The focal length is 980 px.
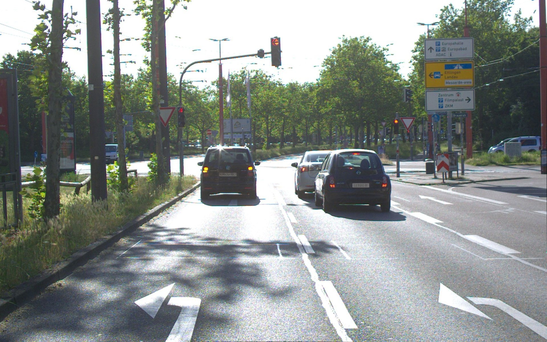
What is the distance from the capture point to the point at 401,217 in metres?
22.3

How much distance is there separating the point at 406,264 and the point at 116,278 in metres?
4.05

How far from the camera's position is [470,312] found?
936cm

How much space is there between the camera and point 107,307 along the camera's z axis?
961 centimetres

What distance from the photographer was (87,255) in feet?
42.2

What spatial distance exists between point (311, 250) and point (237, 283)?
12.5 ft

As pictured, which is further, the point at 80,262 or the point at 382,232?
the point at 382,232

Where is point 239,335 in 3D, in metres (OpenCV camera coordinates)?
(-0.27, 1.40, 8.20)

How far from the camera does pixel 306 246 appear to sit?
1565 cm

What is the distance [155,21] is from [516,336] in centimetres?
2697

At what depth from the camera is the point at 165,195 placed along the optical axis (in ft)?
89.2

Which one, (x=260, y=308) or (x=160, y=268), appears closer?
(x=260, y=308)

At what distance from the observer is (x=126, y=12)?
24.5 meters

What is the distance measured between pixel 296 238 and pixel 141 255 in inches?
147

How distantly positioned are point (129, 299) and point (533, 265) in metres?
6.03

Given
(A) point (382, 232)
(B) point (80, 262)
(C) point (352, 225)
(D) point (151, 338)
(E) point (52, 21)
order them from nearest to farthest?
(D) point (151, 338) < (B) point (80, 262) < (E) point (52, 21) < (A) point (382, 232) < (C) point (352, 225)

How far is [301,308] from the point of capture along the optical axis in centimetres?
962

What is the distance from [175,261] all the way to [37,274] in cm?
318

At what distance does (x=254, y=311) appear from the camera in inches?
369

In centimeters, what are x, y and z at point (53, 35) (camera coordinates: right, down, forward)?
(-333, -201, 1489)

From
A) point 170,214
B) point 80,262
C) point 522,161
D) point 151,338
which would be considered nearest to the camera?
point 151,338

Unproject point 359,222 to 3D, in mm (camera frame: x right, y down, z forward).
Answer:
(1868, 1162, 20821)

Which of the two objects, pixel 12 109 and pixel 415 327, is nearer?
pixel 415 327
